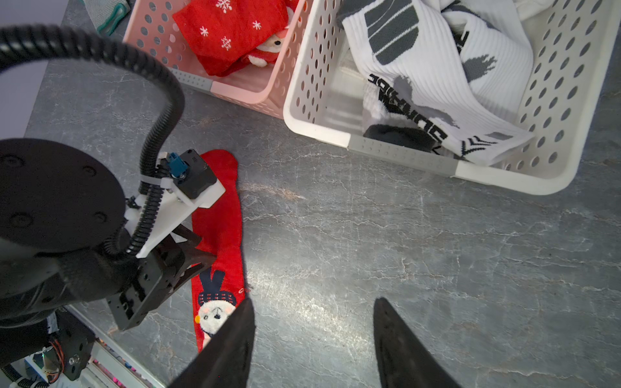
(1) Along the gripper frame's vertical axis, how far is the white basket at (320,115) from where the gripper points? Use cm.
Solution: up: 4.5 centimetres
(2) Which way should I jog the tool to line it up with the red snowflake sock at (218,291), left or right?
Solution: left
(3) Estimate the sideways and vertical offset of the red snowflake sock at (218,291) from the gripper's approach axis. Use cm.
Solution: left: 12.4 centimetres, then down: 15.2 centimetres
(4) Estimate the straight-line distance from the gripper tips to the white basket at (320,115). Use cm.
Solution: about 21.3 centimetres
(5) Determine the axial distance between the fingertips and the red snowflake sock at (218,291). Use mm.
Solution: about 135 millimetres
